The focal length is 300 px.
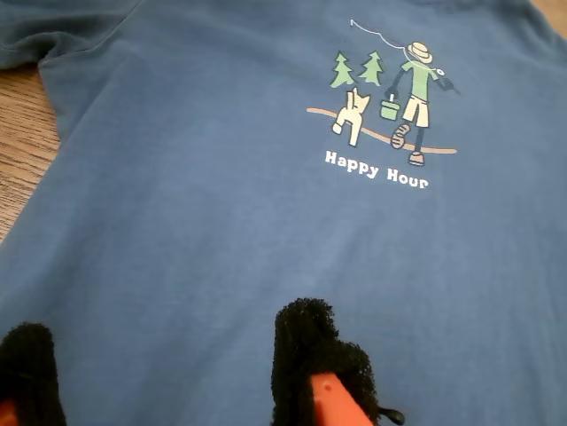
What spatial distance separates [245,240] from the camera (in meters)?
0.179

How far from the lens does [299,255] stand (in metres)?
0.182

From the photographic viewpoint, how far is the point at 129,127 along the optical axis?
0.614 ft

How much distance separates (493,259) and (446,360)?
76 millimetres

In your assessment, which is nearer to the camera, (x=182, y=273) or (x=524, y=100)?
(x=182, y=273)

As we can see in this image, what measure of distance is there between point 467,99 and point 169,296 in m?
0.263

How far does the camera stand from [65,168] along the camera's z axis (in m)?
0.172

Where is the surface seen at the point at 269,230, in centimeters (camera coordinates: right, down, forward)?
(0.7, 1.1, 18.4)

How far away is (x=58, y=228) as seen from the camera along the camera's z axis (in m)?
0.162

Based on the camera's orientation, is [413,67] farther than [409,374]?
Yes

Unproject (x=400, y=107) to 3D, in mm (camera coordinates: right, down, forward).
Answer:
(107, -78, 227)

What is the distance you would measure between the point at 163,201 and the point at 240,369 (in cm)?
10.2

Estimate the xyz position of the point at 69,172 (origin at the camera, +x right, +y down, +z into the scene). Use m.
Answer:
(-0.108, -0.023, 0.172)

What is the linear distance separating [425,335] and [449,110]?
6.58 inches

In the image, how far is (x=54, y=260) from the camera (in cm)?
15.8

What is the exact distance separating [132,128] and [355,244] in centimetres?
15.7

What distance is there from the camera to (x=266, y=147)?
0.657 feet

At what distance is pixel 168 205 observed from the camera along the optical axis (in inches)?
7.00

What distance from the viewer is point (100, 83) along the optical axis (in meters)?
0.192

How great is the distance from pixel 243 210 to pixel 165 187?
4.9 cm
